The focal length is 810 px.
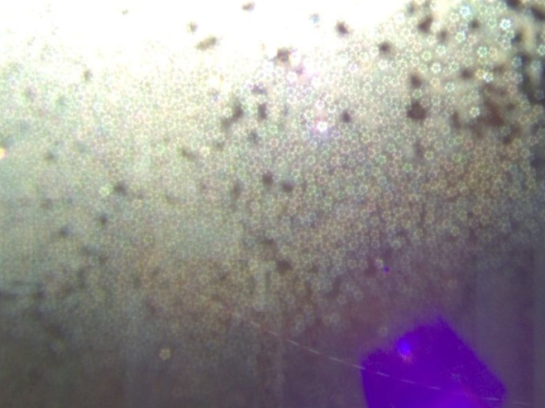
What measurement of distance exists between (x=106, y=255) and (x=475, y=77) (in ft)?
39.3

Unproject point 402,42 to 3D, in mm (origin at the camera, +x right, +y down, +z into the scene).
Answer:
(2523, -2996, 15431)

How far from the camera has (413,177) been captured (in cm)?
1257

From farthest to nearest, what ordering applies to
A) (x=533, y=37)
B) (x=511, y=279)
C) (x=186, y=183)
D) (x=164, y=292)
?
(x=533, y=37)
(x=186, y=183)
(x=164, y=292)
(x=511, y=279)

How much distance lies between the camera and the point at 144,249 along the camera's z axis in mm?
7547

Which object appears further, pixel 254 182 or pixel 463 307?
pixel 254 182

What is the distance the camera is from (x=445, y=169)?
13227 mm

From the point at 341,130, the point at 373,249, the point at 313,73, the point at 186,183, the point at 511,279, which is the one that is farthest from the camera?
the point at 313,73

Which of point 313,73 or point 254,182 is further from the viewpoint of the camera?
point 313,73

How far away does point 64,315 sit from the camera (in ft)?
21.9

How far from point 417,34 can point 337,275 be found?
9440 millimetres

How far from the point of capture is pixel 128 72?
7.55 m

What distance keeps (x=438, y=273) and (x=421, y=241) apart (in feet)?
2.73

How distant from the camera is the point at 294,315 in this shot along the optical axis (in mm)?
6942

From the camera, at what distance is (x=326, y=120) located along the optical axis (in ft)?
36.7

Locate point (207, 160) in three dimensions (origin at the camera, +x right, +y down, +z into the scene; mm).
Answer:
(-732, -487, 9509)

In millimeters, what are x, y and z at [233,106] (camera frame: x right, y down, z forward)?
(-450, -1129, 9844)

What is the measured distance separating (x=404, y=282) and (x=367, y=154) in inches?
151

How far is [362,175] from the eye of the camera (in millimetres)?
11611

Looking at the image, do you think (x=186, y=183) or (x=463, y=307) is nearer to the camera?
(x=463, y=307)

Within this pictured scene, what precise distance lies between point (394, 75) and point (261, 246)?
520 inches

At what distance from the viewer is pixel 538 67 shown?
1389 cm

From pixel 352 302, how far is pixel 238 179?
9.09ft
